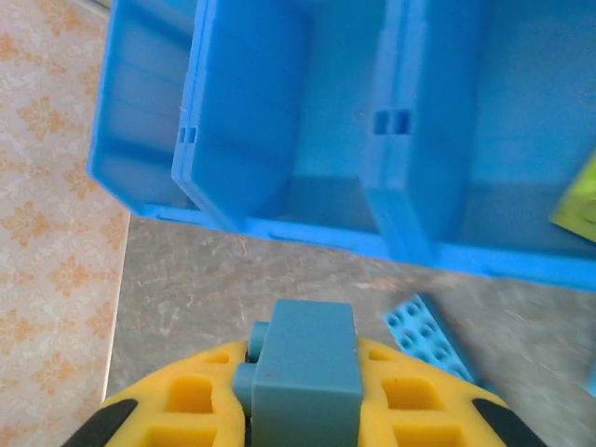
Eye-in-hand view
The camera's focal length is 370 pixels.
**Question:** What's the range from the camera to the surface at (211, 159)?
[A] 12.7 centimeters
[B] 26.4 centimeters
**Answer:** [B] 26.4 centimeters

**Question:** What's the range from the camera to the surface at (377, 242)?
[A] 22.6 centimeters
[B] 35.1 centimeters
[C] 54.5 centimeters
**Answer:** [A] 22.6 centimeters

**Question:** What's the range from the camera to the surface at (390, 386)?
[A] 6.8 centimeters
[B] 13.5 centimeters
**Answer:** [A] 6.8 centimeters

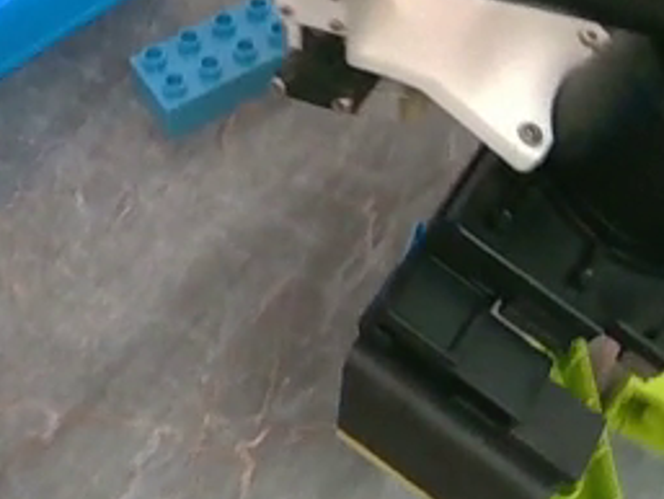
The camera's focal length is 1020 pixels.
**Question:** What's the range from the camera to the surface at (153, 86)?
[A] 277.9 centimeters
[B] 39.5 centimeters
[C] 145.0 centimeters
[D] 75.7 centimeters
**Answer:** [B] 39.5 centimeters

**Question:** What's the range from the camera to the surface at (443, 148)?
[A] 186.0 centimeters
[B] 395.9 centimeters
[C] 87.4 centimeters
[D] 41.0 centimeters
**Answer:** [D] 41.0 centimeters

**Question:** What's the range from the camera to the surface at (515, 78)?
[A] 12.4 centimeters
[B] 25.4 centimeters
**Answer:** [B] 25.4 centimeters

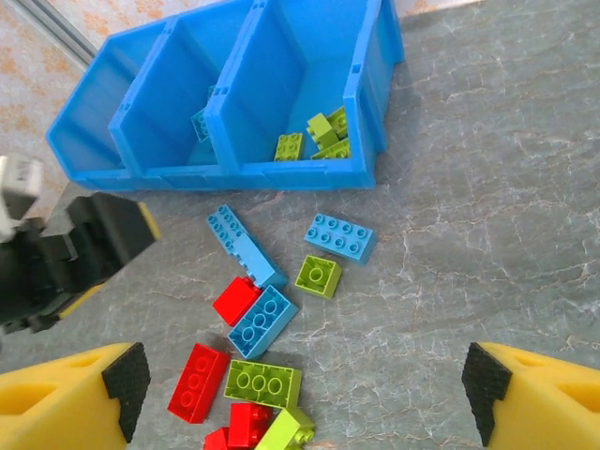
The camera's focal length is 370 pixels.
**Question:** What's the range from the camera to the surface at (548, 222)?
[A] 74.8 centimeters
[B] 47.4 centimeters
[C] 30.0 centimeters
[D] 118.0 centimeters
**Answer:** [C] 30.0 centimeters

**Question:** What's the range from the camera to the surface at (237, 66)?
[A] 66.0 centimeters
[B] 38.8 centimeters
**Answer:** [B] 38.8 centimeters

**Question:** What's the range from the camera to the surface at (356, 96)?
[A] 78.4 centimeters
[B] 48.6 centimeters
[C] 30.2 centimeters
**Answer:** [C] 30.2 centimeters

